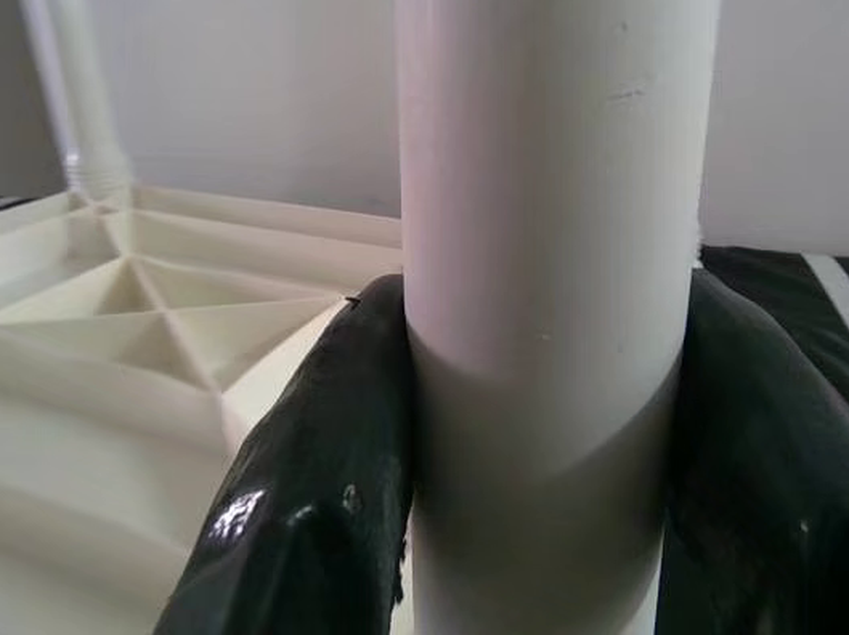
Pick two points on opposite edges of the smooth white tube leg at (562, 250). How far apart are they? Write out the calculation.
True span ≈ 3.2 cm
Edges: (405, 250), (695, 250)
Span in pixels = 695 - 405 = 290 px
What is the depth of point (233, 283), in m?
0.370
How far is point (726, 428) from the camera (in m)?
0.063
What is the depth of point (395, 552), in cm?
6.2
